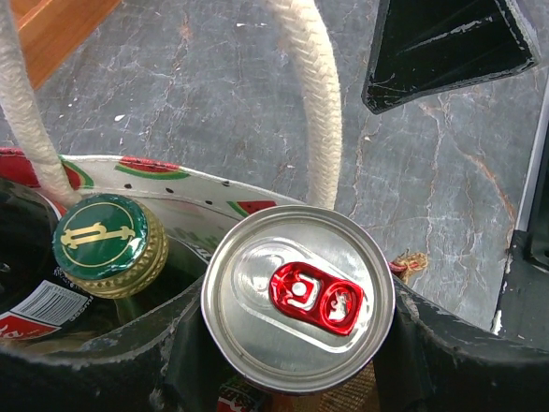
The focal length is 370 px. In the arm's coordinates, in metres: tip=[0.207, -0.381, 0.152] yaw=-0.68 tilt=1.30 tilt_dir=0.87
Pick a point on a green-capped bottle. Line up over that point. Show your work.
Green-capped bottle: at (110, 244)
Where the gripper would land: (299, 271)
Offset right in the image ≈ -0.052 m
Offset up in the image ≈ -0.009 m, after correcting for the viewing angle (in raw pixels, the point is above the landing spot)
Image right, in the arm's axes = (cos(yaw), sin(yaw)) = (cos(-0.68), sin(-0.68)) = (0.778, -0.629)
Image up, in the arm's axes = (-sin(yaw), cos(yaw)) = (0.629, 0.778)
Move = offset right * image right + offset up * image up = -0.052 * (0.778, -0.629) + (-0.009) * (0.629, 0.778) = (-0.046, 0.026) m
Target = tip + move = (0.207, -0.381) + (-0.046, 0.026) = (0.161, -0.355) m
Distance to move = sqrt((-0.046)^2 + 0.026^2) = 0.053 m
Lined up before the move (within 0.02 m)? 0.053 >= 0.02, so no
